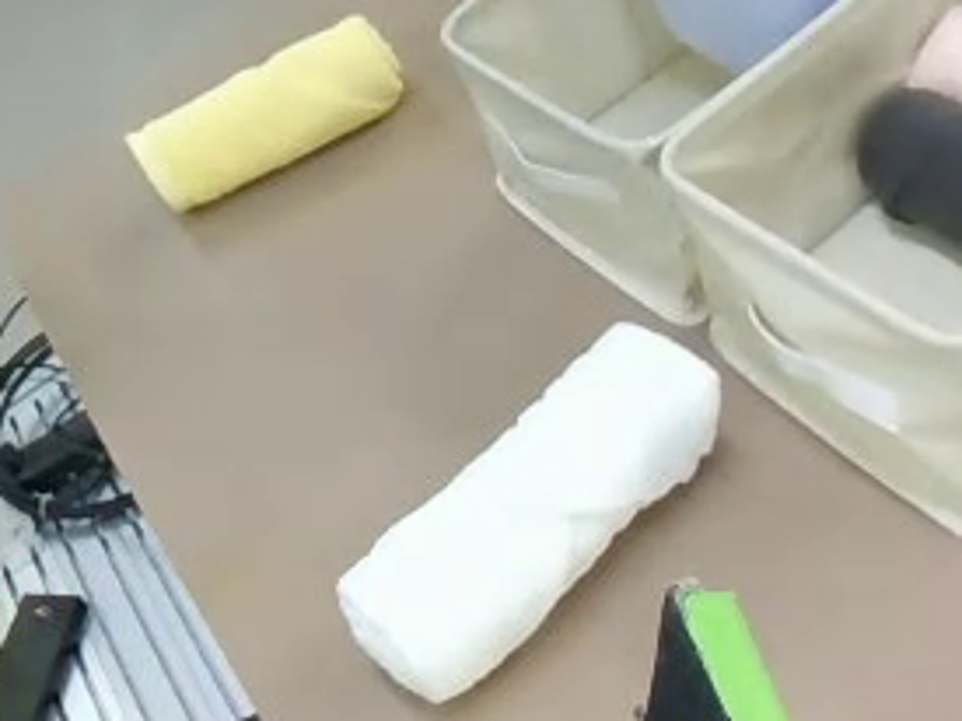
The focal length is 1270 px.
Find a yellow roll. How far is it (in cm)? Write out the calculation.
Location: (334, 82)
Opposite edges: (147, 176), (394, 52)
Apparent size = √((394 - 147)² + (176 - 52)²) = 276 px
Real size ≈ 21.4 cm
Depth = focal length × real size / apparent size = 1270 × 21.4 / 276 = 98.5 cm
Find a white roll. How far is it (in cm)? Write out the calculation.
Location: (460, 582)
Opposite edges: (379, 663), (688, 353)
Apparent size = √((688 - 379)² + (663 - 353)²) = 438 px
Real size ≈ 21.9 cm
Depth = focal length × real size / apparent size = 1270 × 21.9 / 438 = 63.5 cm
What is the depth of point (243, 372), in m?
0.868
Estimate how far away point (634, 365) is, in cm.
63.2
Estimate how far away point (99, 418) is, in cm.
90.0
